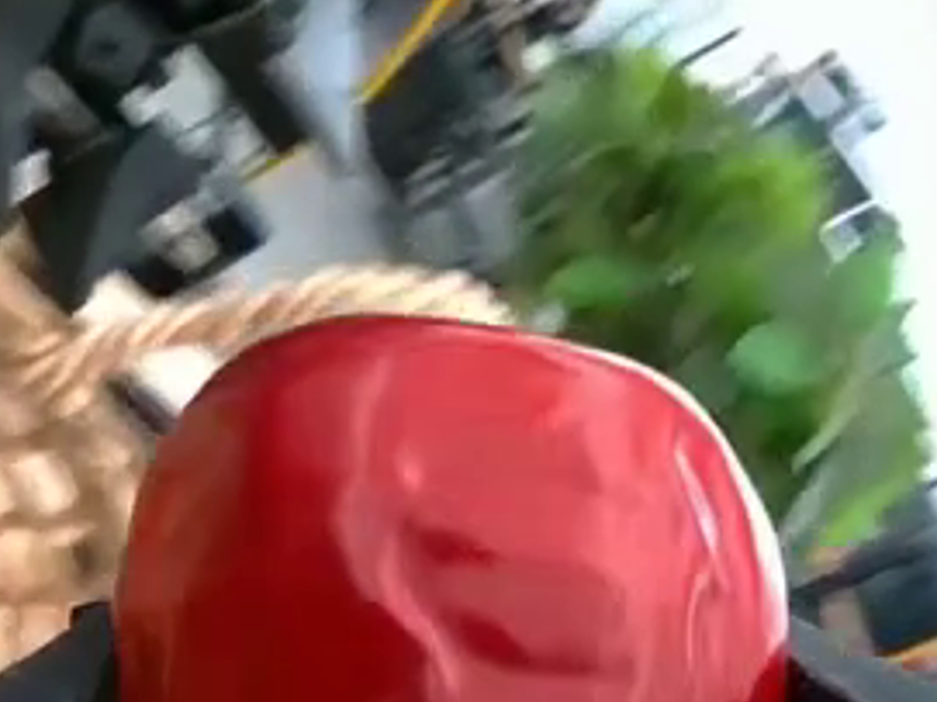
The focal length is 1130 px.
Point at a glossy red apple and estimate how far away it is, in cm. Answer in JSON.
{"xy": [447, 648], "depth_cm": 8.2}
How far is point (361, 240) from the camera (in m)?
4.46
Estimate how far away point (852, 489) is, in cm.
46.3
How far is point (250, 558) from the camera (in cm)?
8.5
